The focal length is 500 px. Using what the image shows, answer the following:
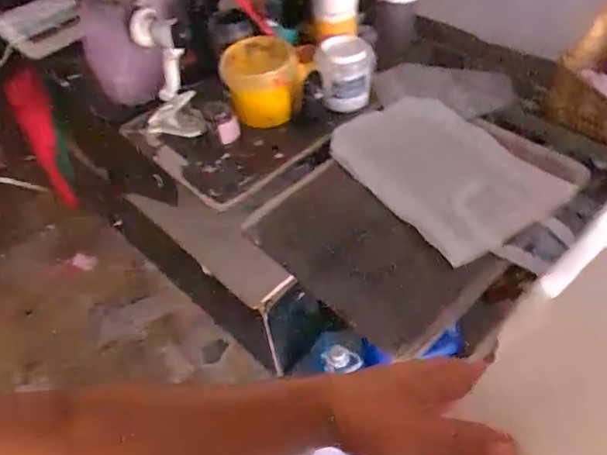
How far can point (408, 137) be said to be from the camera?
42.76 inches

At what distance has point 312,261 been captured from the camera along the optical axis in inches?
37.40

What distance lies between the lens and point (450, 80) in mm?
1146

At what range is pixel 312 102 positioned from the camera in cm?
109.3

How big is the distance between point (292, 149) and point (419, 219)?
0.332 meters

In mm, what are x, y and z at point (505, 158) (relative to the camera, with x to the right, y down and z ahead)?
(412, -140, 1012)

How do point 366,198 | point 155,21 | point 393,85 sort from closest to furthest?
point 366,198
point 155,21
point 393,85

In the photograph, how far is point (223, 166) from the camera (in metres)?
1.138

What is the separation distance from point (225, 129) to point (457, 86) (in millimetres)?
546

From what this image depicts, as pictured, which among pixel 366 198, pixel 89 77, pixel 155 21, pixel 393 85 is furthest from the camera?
pixel 89 77

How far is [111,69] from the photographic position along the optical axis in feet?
4.044

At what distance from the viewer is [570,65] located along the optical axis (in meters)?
1.031

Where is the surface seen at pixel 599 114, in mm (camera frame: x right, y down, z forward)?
(604, -231, 1011)

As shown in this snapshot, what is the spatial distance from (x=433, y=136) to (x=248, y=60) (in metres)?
0.442

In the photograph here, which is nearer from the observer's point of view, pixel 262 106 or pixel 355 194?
pixel 355 194

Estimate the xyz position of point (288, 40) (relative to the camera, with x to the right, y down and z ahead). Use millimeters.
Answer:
(-34, -441, 1175)

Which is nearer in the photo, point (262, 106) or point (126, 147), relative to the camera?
point (262, 106)

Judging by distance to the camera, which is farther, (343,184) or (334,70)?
(334,70)

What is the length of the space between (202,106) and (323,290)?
1.629 feet

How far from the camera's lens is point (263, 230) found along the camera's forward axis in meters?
0.954

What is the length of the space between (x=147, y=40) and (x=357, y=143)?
0.514 m

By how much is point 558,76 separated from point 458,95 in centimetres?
21.4

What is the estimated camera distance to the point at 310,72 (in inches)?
41.30
